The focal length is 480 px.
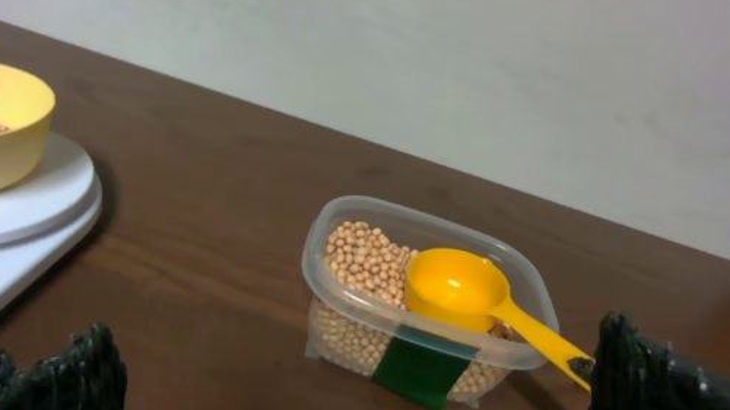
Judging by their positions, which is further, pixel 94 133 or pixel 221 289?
pixel 94 133

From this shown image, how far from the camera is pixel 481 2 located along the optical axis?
53.6cm

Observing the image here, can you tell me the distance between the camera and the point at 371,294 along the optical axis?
285 mm

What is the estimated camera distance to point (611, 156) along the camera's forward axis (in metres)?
0.618

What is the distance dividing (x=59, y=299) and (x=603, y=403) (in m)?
0.298

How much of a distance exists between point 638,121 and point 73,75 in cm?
67.6

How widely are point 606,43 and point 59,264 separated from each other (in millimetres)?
584

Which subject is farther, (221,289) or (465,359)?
(221,289)

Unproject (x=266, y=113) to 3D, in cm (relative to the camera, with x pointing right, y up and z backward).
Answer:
(-12.5, 11.6, -59.5)

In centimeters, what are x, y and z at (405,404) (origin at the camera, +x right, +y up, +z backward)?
(2.4, -12.3, -29.2)

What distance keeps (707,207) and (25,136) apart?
29.90 inches

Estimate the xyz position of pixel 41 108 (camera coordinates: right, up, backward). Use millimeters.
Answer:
(-214, 64, -304)

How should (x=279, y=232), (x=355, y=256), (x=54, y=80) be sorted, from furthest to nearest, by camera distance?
(x=54, y=80) → (x=279, y=232) → (x=355, y=256)

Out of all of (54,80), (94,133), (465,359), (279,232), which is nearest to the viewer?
(465,359)

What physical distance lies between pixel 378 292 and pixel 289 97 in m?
0.378

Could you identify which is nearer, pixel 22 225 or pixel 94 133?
pixel 22 225

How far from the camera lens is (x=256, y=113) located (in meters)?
0.586

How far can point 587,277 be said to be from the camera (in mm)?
501

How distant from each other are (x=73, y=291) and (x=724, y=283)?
700mm

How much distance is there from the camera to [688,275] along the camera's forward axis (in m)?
0.588

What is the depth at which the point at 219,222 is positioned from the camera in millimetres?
385

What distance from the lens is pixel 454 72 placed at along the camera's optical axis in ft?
1.884

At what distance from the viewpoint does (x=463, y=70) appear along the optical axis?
1.880 ft
